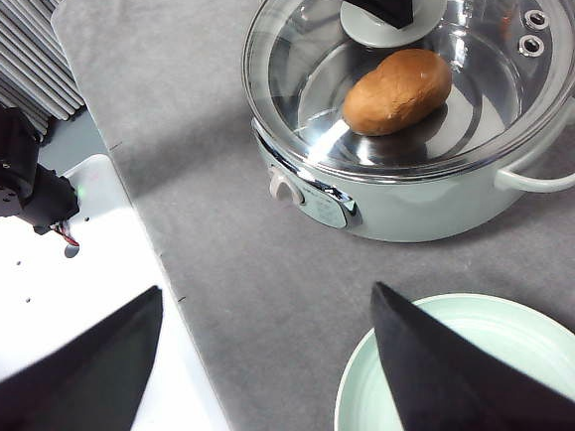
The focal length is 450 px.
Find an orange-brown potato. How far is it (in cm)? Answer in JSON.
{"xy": [395, 89], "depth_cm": 36.1}
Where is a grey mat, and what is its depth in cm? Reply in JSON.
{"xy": [238, 251], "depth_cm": 44.9}
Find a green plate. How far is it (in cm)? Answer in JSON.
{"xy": [524, 338], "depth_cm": 34.1}
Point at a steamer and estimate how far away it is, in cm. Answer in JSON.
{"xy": [406, 193], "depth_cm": 29.9}
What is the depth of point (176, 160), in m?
0.520
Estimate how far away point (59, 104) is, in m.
1.662
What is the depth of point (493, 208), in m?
0.341
